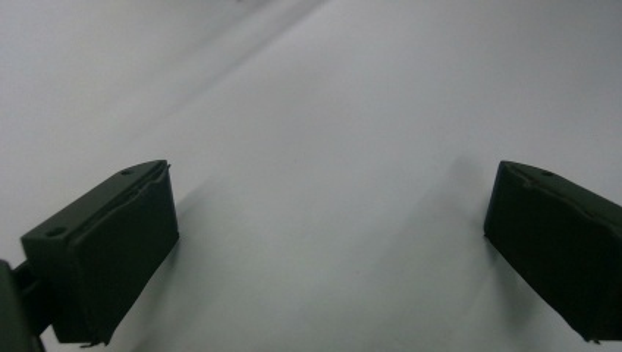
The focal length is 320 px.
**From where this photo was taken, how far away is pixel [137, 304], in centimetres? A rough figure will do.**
Depth: 9 centimeters.

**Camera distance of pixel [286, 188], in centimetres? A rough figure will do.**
Approximately 11 centimeters.

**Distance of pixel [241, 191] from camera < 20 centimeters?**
yes

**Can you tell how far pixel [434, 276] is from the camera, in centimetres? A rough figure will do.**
It's 10 centimeters away.

